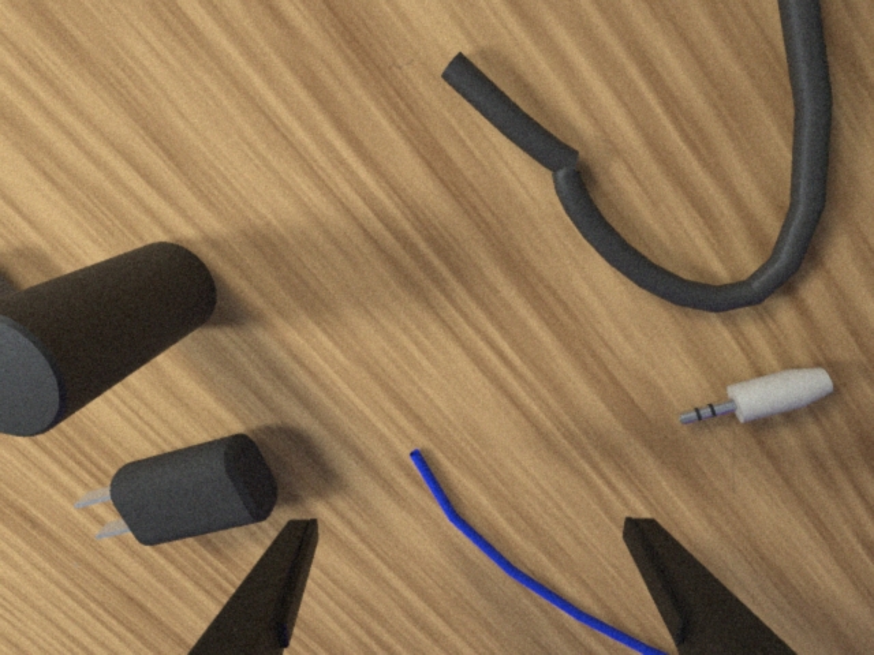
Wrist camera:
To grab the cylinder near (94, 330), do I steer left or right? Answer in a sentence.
Aligning the TCP with the cylinder near (94, 330) requires a shift to the left.

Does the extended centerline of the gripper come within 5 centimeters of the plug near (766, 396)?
no

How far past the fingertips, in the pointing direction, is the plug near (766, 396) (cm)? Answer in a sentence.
The axial distance from the jaws to the plug near (766, 396) is 1.4 centimeters.

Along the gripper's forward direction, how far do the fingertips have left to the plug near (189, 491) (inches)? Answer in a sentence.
The approach depth from the fingertips to the plug near (189, 491) is about 1.1 inches.

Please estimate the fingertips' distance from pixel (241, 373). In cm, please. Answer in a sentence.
From the end effector fingertips to pixel (241, 373) it is 8.0 centimeters.

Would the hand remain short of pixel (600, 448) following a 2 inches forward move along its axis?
no

